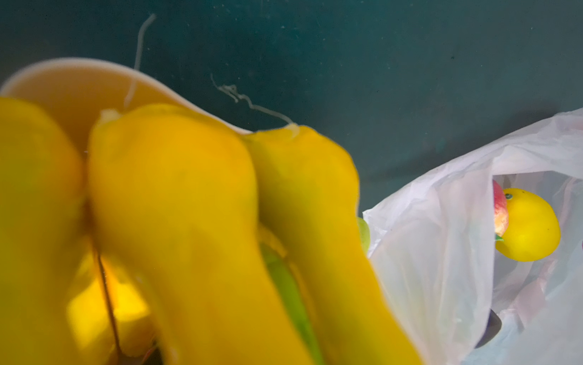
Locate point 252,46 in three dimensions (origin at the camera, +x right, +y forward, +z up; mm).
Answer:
(-23, 138, 73)

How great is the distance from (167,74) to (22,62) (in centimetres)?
5.9

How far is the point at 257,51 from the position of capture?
140 millimetres

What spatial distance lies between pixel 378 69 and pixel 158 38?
14.3cm

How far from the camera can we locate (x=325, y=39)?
0.505 ft

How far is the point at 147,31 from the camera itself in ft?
0.379

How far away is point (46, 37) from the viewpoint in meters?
0.101

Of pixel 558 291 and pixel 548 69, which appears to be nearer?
pixel 548 69

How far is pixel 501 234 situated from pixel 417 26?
20.8 cm

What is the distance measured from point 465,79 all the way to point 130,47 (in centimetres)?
25.3

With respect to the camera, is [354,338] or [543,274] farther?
[543,274]

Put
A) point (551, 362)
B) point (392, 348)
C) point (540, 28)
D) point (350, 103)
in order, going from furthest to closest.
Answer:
point (551, 362)
point (540, 28)
point (350, 103)
point (392, 348)

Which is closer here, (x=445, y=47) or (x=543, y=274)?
(x=445, y=47)

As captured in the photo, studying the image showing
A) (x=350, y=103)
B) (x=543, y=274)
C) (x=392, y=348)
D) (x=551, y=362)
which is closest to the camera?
(x=392, y=348)

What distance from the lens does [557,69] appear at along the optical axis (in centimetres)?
26.9

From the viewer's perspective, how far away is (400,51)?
0.180 meters

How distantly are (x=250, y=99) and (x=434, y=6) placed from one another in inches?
5.96

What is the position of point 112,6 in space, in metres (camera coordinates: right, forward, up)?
(-0.084, 0.107, 0.077)

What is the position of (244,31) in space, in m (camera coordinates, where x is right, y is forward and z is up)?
(-0.027, 0.134, 0.079)

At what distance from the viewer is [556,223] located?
0.871 ft

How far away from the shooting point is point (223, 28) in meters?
0.129

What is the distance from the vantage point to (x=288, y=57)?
0.485 feet

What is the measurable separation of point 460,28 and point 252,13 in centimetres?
16.9
